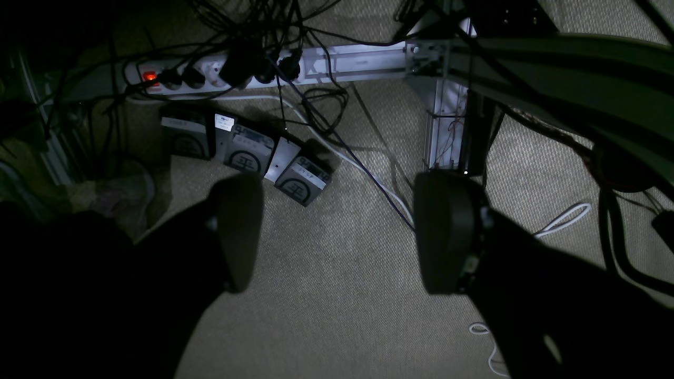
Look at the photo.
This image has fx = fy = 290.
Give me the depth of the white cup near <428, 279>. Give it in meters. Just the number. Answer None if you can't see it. None
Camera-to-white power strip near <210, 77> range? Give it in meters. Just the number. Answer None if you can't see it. 0.472
